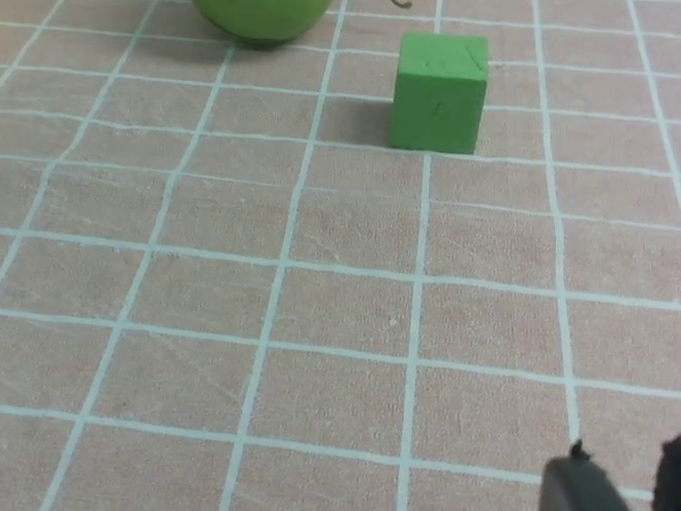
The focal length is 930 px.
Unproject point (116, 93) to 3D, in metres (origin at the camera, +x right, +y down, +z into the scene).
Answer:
(-0.101, -0.073, 0.416)

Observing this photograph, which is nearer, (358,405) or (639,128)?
(358,405)

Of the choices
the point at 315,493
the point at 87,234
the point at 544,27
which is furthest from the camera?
the point at 544,27

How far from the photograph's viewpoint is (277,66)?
0.438 meters

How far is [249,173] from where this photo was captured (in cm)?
37.4

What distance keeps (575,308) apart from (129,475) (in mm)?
158

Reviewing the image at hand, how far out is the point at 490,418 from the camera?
28.5 cm

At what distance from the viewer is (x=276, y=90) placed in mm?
422

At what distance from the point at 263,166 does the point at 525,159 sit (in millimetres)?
105

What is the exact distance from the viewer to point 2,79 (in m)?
0.423

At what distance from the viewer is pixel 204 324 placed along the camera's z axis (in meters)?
0.310

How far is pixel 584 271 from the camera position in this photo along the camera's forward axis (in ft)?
1.102

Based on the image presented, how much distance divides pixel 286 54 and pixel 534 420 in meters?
0.232

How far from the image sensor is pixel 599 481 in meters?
0.111

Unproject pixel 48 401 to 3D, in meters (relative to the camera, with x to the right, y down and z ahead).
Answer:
(-0.091, 0.046, 0.282)

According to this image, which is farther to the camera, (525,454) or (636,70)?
(636,70)

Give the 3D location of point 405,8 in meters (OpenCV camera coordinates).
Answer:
(0.032, -0.125, 0.483)

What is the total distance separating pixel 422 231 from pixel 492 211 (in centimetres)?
3.0

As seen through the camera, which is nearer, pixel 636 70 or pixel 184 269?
pixel 184 269

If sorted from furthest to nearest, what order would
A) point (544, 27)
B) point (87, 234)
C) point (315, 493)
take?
point (544, 27) → point (87, 234) → point (315, 493)

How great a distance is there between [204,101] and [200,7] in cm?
5.8

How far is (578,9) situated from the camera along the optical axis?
0.484 m

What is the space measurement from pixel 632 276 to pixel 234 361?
0.142 metres
